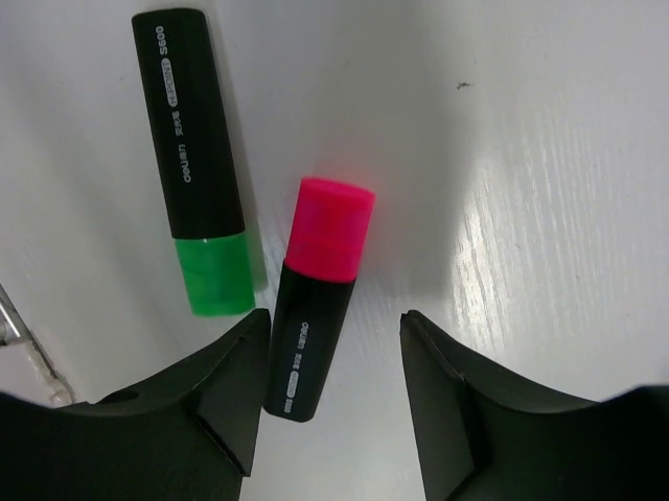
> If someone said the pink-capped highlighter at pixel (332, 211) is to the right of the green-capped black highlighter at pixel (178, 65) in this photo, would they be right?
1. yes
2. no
1
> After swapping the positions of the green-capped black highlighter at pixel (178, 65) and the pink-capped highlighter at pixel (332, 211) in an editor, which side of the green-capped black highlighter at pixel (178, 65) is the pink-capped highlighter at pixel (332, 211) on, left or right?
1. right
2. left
2
